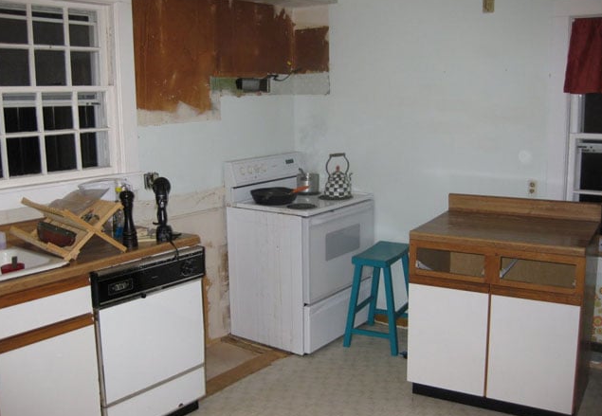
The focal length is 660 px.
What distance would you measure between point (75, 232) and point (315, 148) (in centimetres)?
223

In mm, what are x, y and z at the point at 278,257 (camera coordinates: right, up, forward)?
(-143, -310, 4121)

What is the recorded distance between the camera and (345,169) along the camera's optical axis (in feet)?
15.6

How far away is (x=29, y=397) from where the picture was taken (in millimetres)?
2717

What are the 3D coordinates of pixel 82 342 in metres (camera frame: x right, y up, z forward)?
(-0.96, -0.59, 2.88)

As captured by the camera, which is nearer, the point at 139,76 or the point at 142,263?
the point at 142,263

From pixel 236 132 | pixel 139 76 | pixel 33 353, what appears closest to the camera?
pixel 33 353

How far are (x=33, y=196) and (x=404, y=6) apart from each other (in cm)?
259

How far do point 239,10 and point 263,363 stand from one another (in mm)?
2283

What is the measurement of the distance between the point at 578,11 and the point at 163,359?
2939 millimetres

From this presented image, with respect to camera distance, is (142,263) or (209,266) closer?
(142,263)

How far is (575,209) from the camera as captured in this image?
3672 millimetres

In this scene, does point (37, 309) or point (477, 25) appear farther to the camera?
point (477, 25)

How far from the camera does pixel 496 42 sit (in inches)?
157

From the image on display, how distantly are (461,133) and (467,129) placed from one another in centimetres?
5

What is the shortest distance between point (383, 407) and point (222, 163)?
1.85 meters

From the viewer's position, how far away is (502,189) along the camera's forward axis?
4.09 m

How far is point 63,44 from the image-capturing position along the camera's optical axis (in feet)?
11.2

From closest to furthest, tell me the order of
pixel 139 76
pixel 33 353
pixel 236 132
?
1. pixel 33 353
2. pixel 139 76
3. pixel 236 132

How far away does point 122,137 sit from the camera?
3.67m

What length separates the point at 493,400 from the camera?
3364mm

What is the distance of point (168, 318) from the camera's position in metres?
3.24

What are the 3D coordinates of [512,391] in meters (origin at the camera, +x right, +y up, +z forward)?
(1.06, -0.92, 3.28)
